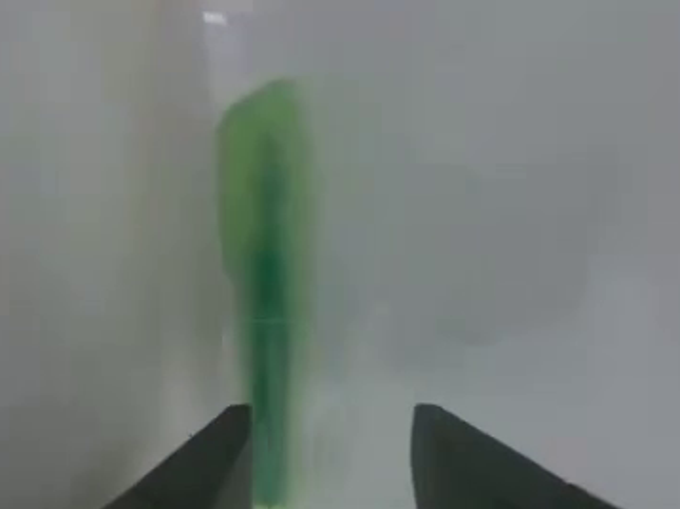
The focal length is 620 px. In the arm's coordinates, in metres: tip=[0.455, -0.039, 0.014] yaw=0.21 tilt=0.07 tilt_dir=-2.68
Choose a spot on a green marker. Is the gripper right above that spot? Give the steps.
Green marker: pixel (266, 293)
Where the gripper would land: (335, 384)
Error right in the picture ≈ -0.013 m
Error up in the picture ≈ 0.020 m
Picture right, in the arm's axes = (cos(yaw), sin(yaw)) = (cos(0.21), sin(0.21)) = (0.978, 0.208)
Picture up, in the arm's axes = (-sin(yaw), cos(yaw)) = (-0.208, 0.978)
Move = error right × picture right + error up × picture up = -0.013 × (0.978, 0.208) + 0.020 × (-0.208, 0.978) = (-0.017, 0.017) m
New position = tip + move = (0.455, -0.039) + (-0.017, 0.017) = (0.438, -0.022) m
Distance to move = √((-0.017)² + 0.017²) = 0.024 m
Lined up (within 0.02 m)? 0.024 ≥ 0.02, so no
